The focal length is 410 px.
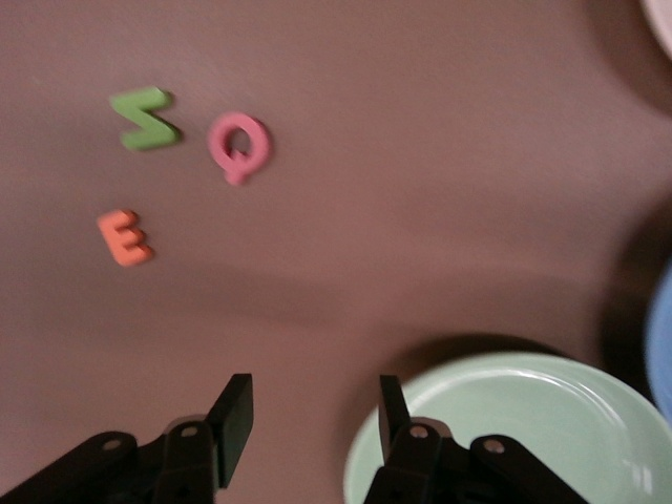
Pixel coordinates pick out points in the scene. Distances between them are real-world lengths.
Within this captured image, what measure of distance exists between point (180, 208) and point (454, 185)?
0.16 metres

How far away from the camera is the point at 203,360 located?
0.28 m

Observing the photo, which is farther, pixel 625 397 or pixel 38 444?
pixel 38 444

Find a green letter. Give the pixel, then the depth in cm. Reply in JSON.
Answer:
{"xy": [145, 118], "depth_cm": 22.9}

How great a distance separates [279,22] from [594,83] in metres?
0.17

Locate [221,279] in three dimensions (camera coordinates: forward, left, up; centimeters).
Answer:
(25.9, 7.5, -1.5)

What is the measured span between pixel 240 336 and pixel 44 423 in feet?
0.59

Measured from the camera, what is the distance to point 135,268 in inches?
10.38

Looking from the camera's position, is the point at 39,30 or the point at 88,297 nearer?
the point at 39,30

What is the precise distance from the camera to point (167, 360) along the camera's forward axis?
27.9cm

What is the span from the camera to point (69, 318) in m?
0.28

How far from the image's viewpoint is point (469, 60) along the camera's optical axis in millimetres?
211

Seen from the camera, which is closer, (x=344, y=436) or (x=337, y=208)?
(x=337, y=208)

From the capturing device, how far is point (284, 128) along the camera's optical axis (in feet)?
0.76

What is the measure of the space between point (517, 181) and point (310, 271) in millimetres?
130

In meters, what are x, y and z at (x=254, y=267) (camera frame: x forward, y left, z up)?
(0.254, 0.053, -0.007)

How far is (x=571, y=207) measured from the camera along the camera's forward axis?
8.85 inches

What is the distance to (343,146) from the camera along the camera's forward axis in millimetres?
230
